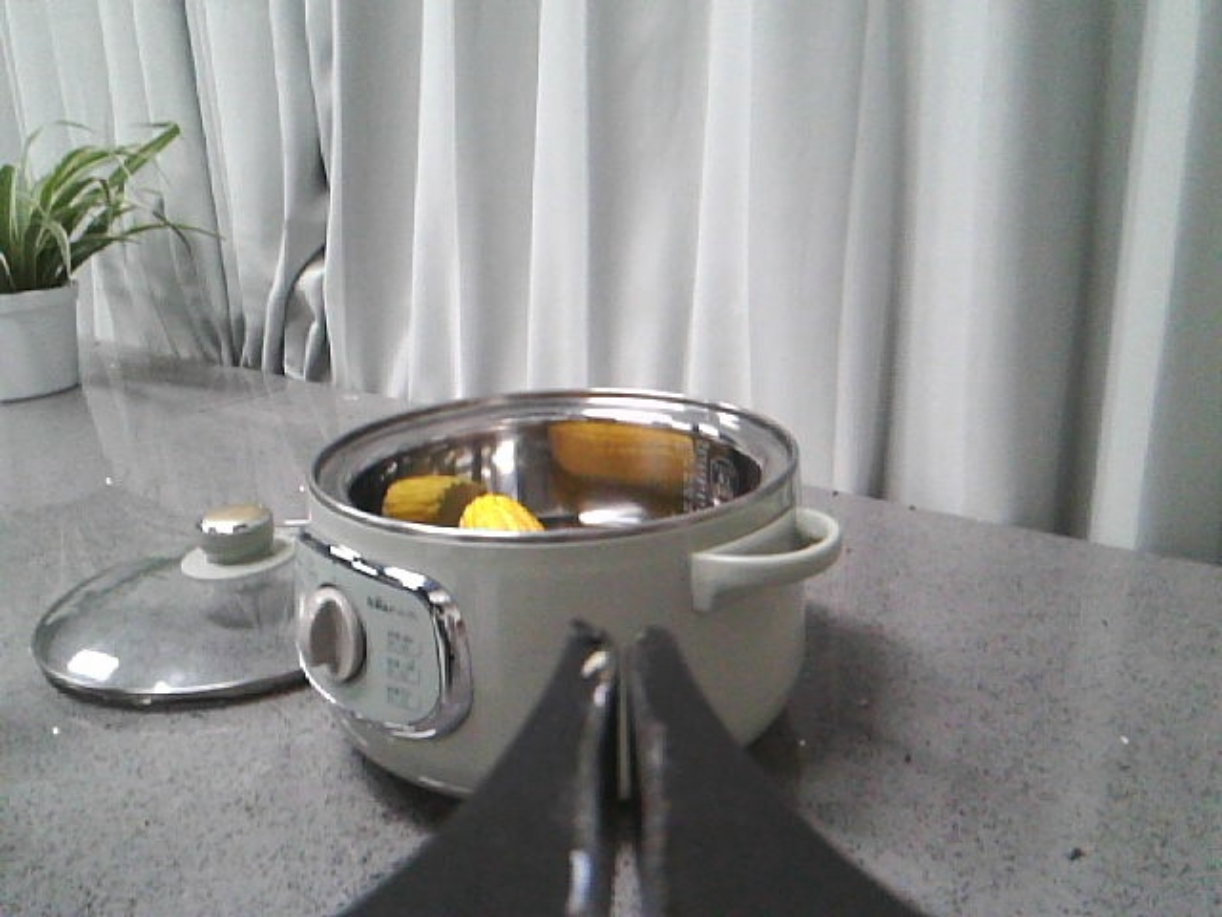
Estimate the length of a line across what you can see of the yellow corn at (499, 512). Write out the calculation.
True span ≈ 3.7 cm
Opposite edges: (463, 512), (531, 512)
Apparent span = 531 − 463 = 68 px
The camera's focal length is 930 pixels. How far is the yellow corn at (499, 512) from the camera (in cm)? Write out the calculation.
Depth = focal length × true span / apparent span = 930 × 3.7 / 68 = 50.6 cm
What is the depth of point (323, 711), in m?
0.48
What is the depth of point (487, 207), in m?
0.96
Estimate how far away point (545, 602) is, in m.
0.35
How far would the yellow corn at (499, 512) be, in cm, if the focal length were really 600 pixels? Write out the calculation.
Depth = focal length × true span / apparent span = 600 × 3.7 / 68 = 32.6 cm
